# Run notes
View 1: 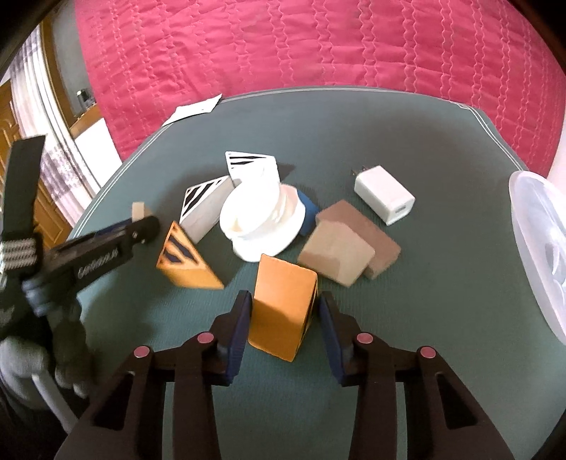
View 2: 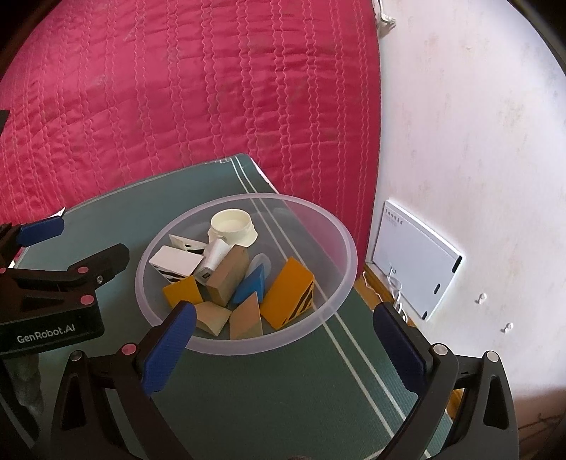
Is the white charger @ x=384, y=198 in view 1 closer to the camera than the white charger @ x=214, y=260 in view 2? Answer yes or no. Yes.
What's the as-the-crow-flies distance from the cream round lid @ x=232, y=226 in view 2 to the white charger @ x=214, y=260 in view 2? 6.4 cm.
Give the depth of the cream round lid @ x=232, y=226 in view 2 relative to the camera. 25.9 cm.
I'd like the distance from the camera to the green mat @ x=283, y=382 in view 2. 13.9 cm.
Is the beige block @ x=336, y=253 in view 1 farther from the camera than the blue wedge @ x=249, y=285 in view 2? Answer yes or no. No.
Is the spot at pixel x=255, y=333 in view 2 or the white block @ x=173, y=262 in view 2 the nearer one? The spot at pixel x=255, y=333 in view 2.
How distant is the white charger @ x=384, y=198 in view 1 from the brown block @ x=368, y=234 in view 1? 3.3 cm.
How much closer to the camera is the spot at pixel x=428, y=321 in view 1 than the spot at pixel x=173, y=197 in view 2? 29.0 cm.
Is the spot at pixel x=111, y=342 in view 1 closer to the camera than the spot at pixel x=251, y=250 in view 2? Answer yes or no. Yes.
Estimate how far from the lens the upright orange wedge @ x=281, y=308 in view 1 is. 10.4 cm.
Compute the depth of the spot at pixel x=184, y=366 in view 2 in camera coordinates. 14.6 cm.
